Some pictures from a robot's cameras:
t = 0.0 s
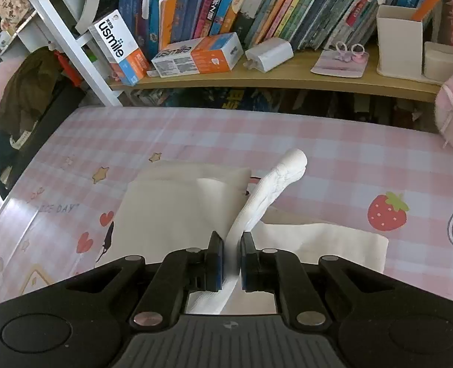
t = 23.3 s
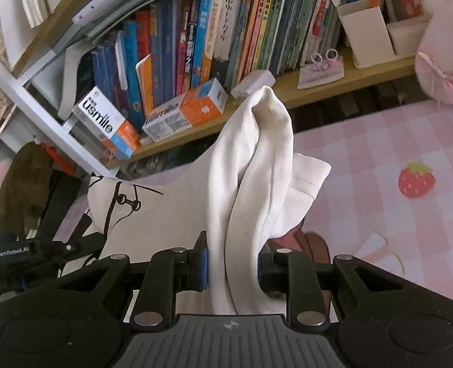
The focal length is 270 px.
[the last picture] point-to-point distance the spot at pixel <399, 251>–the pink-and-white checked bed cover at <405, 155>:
10.3 cm.
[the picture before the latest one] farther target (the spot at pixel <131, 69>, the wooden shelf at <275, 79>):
The spot at pixel <131, 69>.
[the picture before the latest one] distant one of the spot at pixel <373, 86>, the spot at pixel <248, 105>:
The spot at pixel <248, 105>.
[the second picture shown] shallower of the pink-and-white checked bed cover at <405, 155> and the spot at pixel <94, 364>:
The spot at pixel <94, 364>.
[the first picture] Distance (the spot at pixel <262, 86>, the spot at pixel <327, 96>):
14.0 cm.
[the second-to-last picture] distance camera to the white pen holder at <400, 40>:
21.7 cm.
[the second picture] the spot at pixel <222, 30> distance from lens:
36.0 cm.
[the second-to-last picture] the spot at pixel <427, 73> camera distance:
22.5 cm.
